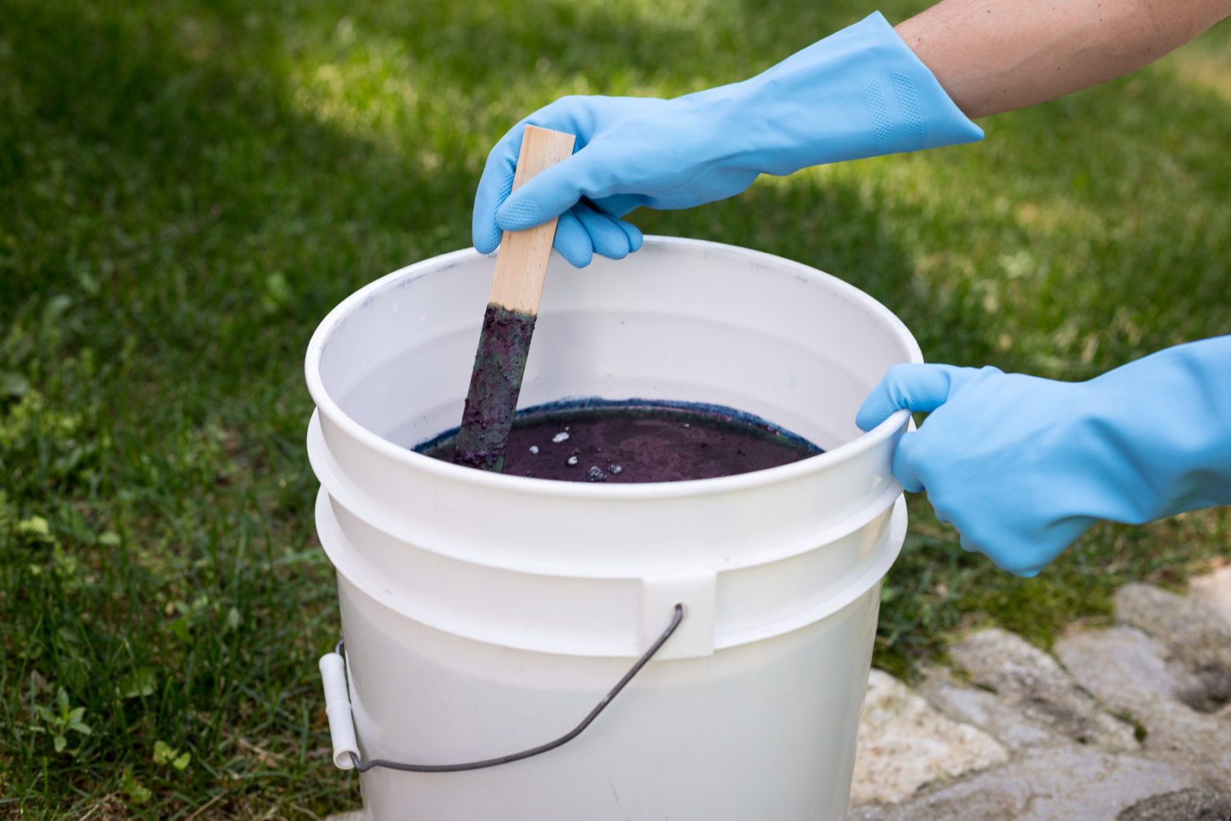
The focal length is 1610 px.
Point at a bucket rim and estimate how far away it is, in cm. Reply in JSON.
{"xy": [575, 486], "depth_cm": 69.0}
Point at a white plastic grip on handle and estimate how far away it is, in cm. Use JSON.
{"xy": [338, 710], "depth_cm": 84.5}
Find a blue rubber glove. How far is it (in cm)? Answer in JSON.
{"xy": [717, 141], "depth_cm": 88.2}
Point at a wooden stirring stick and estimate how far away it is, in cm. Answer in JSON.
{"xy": [510, 318], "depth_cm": 84.9}
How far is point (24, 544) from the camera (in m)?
1.114
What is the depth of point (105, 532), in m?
1.138
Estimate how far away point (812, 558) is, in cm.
73.9
